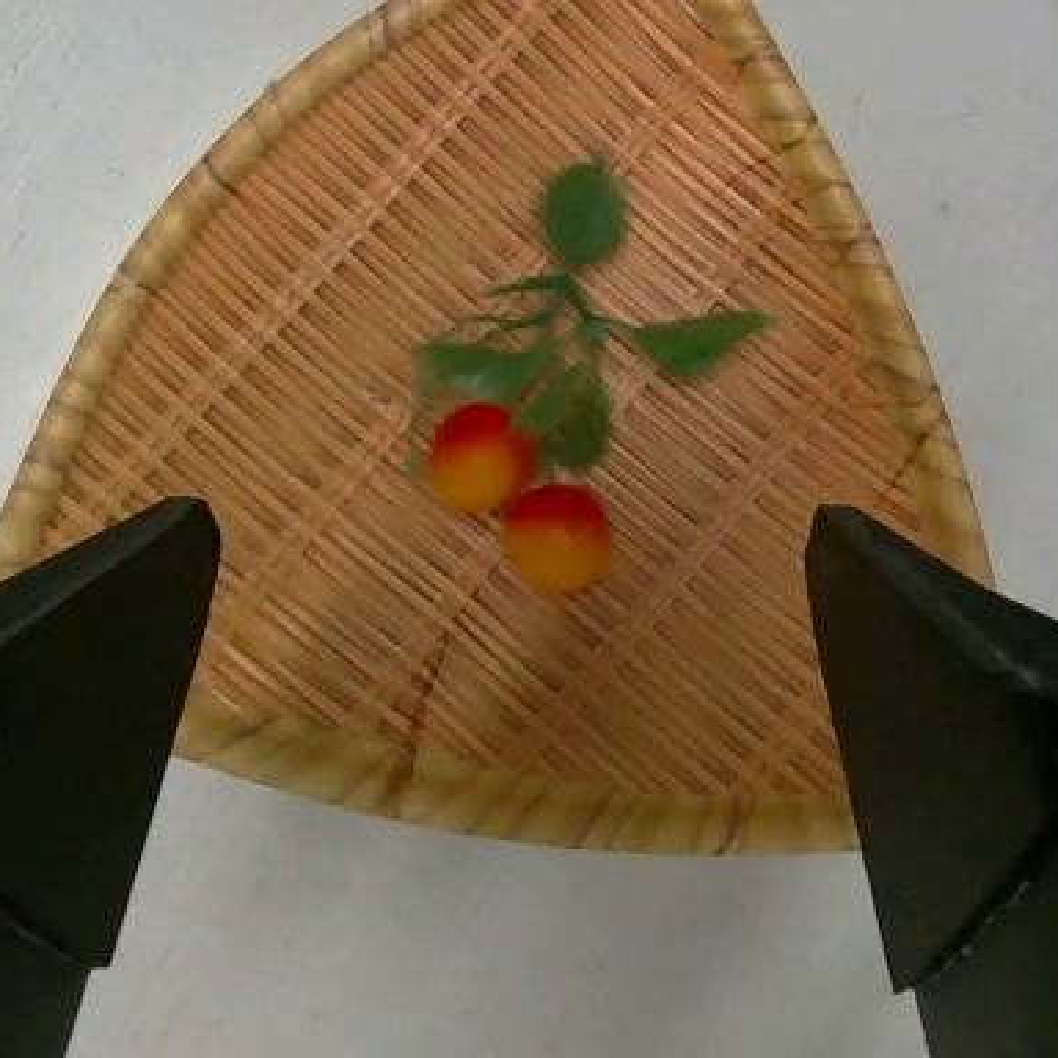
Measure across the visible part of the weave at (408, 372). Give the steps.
Actual size ~ 19.3 cm
Endpoints: (253, 102), (685, 852)
Size in the image = sqrt((685 - 253)**2 + (852 - 102)**2) = 866 px
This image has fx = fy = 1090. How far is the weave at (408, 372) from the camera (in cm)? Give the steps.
Distance = focal length * actual size / size in the image = 1090 * 19.3 / 866 = 24.3 cm
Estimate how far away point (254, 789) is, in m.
0.266
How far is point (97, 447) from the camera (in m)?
0.239
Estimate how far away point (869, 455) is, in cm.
25.7
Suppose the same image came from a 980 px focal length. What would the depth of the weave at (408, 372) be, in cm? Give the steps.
Distance = focal length * actual size / size in the image = 980 * 19.3 / 866 = 21.8 cm
